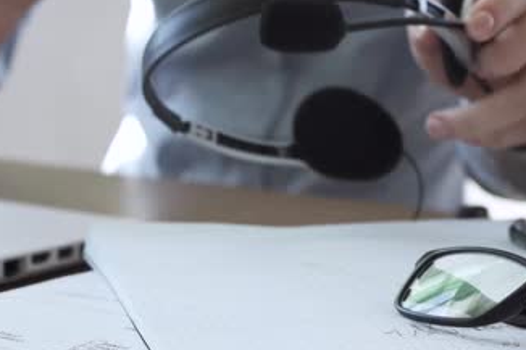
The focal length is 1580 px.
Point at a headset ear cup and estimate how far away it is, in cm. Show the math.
Position in the image: (346, 136)
Edge pixels: (294, 116), (400, 157)
Span in the image = √((400 - 294)² + (157 - 116)²) = 114 px
Actual span ≈ 6.5 cm
Distance = focal length · actual span / span in the image = 1580 · 6.5 / 114 = 90.1 cm
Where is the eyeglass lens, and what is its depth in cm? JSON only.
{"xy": [463, 286], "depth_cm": 60.2}
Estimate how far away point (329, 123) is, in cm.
90.7
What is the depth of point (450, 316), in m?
0.585
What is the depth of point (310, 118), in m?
0.908
